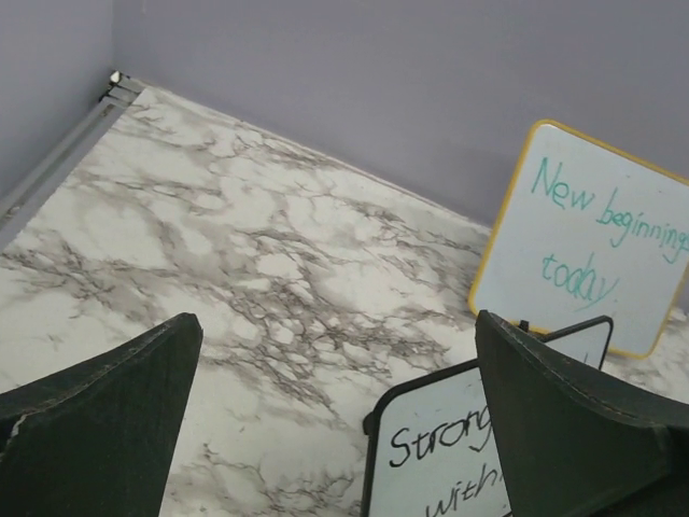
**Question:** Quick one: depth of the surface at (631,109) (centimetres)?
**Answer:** 65.7 centimetres

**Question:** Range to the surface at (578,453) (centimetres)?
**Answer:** 7.9 centimetres

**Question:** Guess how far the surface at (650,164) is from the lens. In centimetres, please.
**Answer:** 64.9 centimetres

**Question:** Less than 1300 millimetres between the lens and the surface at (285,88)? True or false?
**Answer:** True

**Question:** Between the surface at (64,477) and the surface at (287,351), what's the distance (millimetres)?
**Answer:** 441 millimetres

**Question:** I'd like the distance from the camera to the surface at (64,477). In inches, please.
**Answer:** 3.1 inches

